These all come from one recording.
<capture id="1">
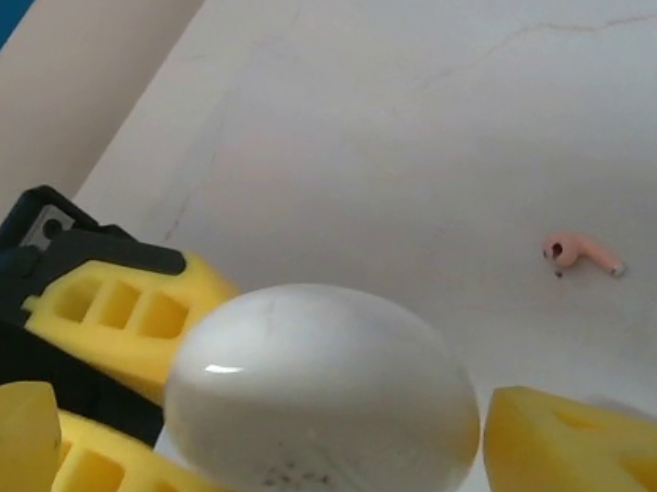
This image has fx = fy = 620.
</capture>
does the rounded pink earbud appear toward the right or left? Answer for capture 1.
right
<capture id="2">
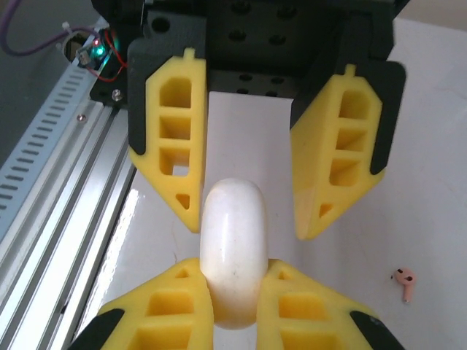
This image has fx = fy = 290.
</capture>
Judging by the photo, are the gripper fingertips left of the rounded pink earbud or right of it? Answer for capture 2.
left
